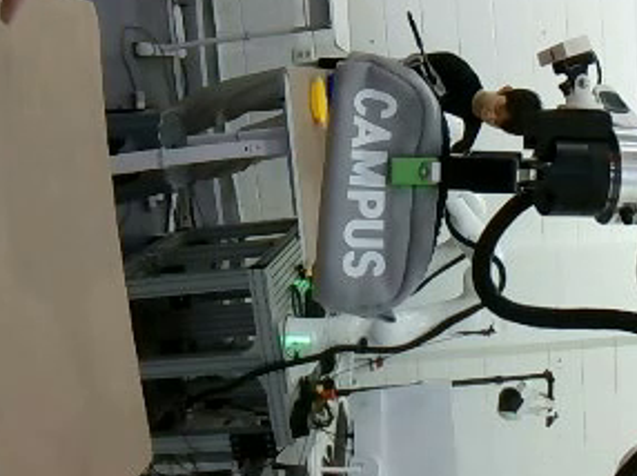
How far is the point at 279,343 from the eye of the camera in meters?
2.50

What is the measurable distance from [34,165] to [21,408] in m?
0.24

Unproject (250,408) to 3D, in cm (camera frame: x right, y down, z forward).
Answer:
(-22.6, 54.4, 256.5)

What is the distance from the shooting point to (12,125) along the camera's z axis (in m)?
0.75

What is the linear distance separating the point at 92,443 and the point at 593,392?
330.9cm

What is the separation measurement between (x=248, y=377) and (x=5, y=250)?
5.868 feet

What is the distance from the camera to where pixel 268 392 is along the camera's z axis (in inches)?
96.28

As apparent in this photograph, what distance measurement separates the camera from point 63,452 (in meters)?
0.80

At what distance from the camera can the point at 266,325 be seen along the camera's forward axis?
8.117 feet

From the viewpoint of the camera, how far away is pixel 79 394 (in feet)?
2.76

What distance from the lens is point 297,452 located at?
99.00 inches

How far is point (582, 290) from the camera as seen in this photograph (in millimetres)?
3751

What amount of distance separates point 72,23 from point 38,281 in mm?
302

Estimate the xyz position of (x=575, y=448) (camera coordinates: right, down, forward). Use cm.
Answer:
(127.2, 103.8, 377.1)

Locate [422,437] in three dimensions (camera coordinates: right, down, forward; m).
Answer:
(0.339, 0.661, 2.610)

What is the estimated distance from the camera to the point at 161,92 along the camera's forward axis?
343.5cm

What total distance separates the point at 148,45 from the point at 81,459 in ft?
8.68
